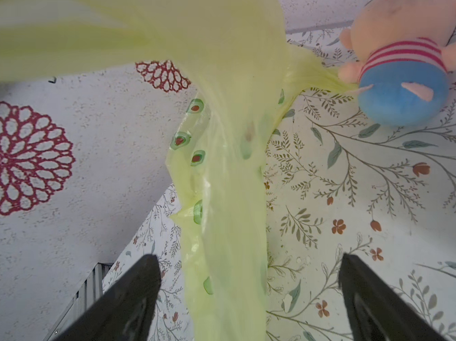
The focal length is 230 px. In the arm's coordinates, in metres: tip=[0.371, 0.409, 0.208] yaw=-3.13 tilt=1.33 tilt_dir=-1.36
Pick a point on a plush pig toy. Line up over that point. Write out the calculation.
Plush pig toy: at (399, 57)
Where the gripper would land: (384, 332)
Gap right in the picture ≈ 0.118 m
Gap up in the picture ≈ 0.199 m
Picture right, in the arm's axes = (cos(yaw), sin(yaw)) = (cos(-3.13), sin(-3.13)) = (-1.000, -0.012)
Picture up, in the arm's axes = (-sin(yaw), cos(yaw)) = (0.012, -1.000)
Move = gap right * picture right + gap up * picture up = 0.118 * (-1.000, -0.012) + 0.199 * (0.012, -1.000) = (-0.116, -0.200) m
Target = tip + move = (0.371, 0.409) + (-0.116, -0.200) = (0.255, 0.209) m
Distance to move = sqrt((-0.116)^2 + (-0.200)^2) = 0.231 m
Lined up already (within 0.02 m)? 0.231 >= 0.02, so no
